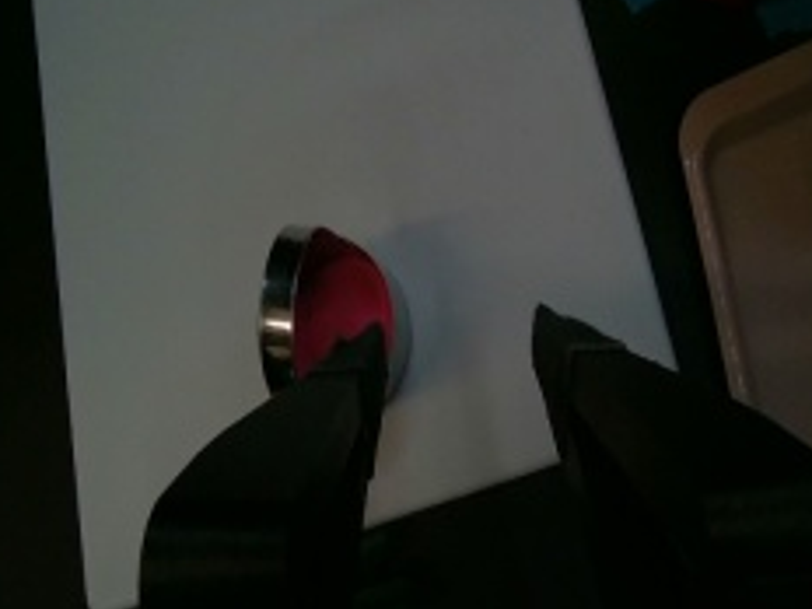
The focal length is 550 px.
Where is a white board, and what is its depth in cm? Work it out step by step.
Pixel: (299, 82)
Edge pixels: (52, 224), (620, 173)
Size in the image = √((620 − 52)² + (224 − 173)²) = 570 px
Real size ≈ 27.3 cm
Depth = focal length × real size ÷ size in the image = 550 × 27.3 ÷ 570 = 26.3 cm
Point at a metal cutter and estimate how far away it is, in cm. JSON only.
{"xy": [327, 313], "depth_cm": 21.3}
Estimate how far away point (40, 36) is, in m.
0.290
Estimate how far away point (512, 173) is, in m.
0.232
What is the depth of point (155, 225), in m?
0.263
